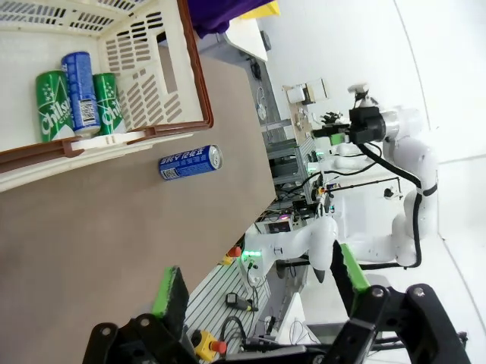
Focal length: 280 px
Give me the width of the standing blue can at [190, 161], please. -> Roughly 5.1 centimetres.
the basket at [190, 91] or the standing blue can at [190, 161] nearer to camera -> The basket.
